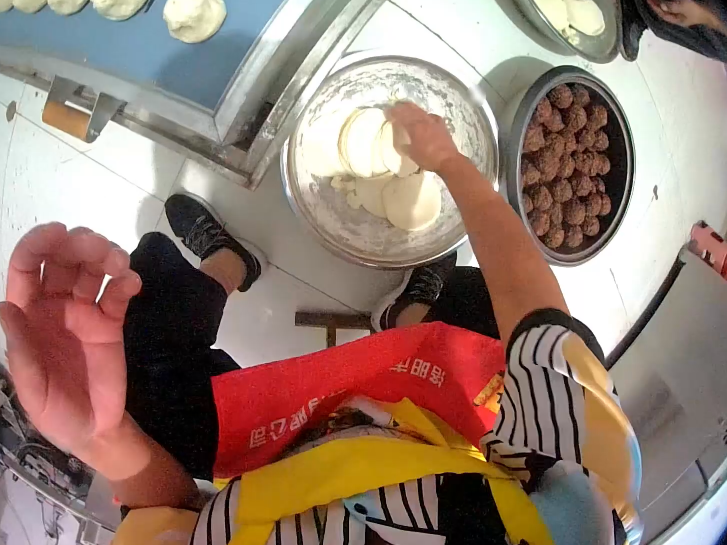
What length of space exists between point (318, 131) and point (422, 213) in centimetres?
27.3

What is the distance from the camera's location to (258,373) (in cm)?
33.4

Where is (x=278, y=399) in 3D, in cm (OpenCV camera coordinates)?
(-10.2, 15.7, 34.2)

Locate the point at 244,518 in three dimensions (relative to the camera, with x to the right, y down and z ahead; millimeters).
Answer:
(-85, 192, 165)

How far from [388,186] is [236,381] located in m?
0.442

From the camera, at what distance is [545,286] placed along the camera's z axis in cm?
27.3

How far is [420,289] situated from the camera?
0.616 m

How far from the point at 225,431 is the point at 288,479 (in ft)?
0.349

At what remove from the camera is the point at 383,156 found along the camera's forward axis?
514 millimetres

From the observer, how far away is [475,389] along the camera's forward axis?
1.204ft

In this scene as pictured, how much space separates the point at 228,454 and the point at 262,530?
0.455 ft

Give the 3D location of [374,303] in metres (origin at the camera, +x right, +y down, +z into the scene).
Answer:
(0.025, 0.071, 0.696)

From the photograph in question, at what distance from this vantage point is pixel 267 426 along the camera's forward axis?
0.329 meters

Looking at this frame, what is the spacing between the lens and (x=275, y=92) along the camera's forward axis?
0.339m

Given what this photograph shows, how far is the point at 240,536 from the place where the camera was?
0.150 meters

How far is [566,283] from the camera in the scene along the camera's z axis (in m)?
0.773
